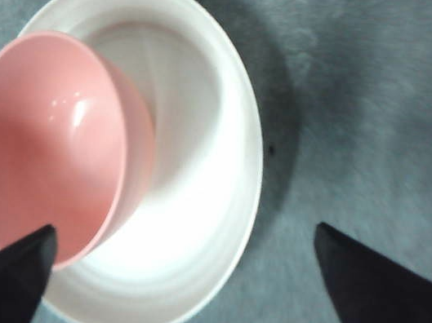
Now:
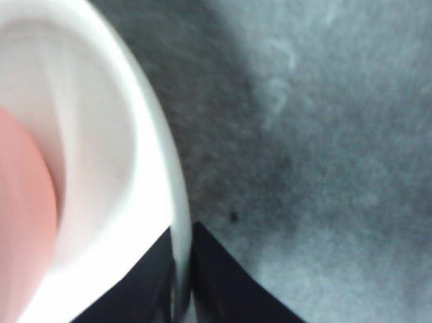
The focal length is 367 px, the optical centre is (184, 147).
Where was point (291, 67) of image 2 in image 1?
[313, 45]
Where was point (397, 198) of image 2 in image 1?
[383, 124]
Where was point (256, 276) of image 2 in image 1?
[287, 190]
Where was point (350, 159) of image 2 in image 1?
[353, 101]
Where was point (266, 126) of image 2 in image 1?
[296, 84]
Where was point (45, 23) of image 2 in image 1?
[137, 19]
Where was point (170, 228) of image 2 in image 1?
moved
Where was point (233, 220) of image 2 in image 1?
[271, 152]
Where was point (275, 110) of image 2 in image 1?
[302, 73]
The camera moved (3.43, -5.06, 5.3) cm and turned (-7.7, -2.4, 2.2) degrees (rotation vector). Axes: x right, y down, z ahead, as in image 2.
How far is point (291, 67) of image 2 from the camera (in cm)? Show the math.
Match in image 1: (313, 45)
Lens distortion: small
With the camera's turn undone = (313, 45) rotated by (7.7, 2.4, -2.2) degrees = (332, -18)
Parallax in y = -18 - 67 = -85 px
Pixels from centre = -18 - 147 = -165 px
Depth = (focal length · move down - pixels from centre · move ahead) / parallax = (367 · (-5.06) - (-165) · 5.3) / (-85) = (-1857.02 - (-874.5)) / (-85) = -982.52 / (-85) = 11.6 cm
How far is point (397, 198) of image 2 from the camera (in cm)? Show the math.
Match in image 1: (383, 124)
Lens distortion: small
With the camera's turn undone = (383, 124) rotated by (7.7, 2.4, -2.2) degrees = (405, 64)
Parallax in y = 64 - 198 = -134 px
Pixels from centre = 64 - 147 = -83 px
Depth = (focal length · move down - pixels from centre · move ahead) / parallax = (367 · (-5.06) - (-83) · 5.3) / (-134) = (-1857.02 - (-439.9)) / (-134) = -1417.12 / (-134) = 10.6 cm
